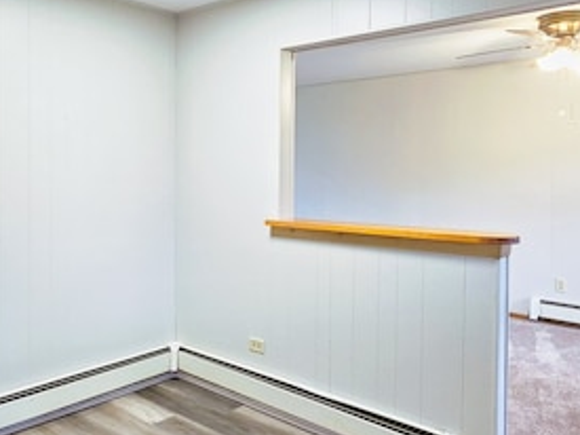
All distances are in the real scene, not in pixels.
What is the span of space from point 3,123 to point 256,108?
4.42 feet

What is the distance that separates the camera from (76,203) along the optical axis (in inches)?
119

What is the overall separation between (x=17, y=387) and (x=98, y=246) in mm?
834

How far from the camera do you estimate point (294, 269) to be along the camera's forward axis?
3.10 metres

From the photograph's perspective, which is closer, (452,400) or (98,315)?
(452,400)

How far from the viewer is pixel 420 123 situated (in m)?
6.00

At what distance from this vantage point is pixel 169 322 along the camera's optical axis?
364cm

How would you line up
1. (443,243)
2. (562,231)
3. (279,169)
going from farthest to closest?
(562,231) → (279,169) → (443,243)

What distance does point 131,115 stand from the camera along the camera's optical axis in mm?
3267

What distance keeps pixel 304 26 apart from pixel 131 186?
1.39 metres

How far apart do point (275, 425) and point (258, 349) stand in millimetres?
411

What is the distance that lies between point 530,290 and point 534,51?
2176 millimetres

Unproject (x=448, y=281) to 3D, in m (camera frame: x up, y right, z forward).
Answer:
(-0.27, 0.68, 2.60)

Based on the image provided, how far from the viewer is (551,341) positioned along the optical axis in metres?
4.86

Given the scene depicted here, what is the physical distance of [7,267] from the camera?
2.74m

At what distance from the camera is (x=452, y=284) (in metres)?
2.59

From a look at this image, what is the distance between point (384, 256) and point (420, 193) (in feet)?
11.2

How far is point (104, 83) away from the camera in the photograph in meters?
3.09

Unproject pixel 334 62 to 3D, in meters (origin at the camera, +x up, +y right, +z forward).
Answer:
(1.49, 0.40, 5.29)

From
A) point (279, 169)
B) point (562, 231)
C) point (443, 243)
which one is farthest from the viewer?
point (562, 231)

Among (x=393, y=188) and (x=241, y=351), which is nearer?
(x=241, y=351)

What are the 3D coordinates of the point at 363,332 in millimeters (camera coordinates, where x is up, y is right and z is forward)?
(-550, 343, 2870)

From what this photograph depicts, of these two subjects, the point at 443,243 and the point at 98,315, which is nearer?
the point at 443,243
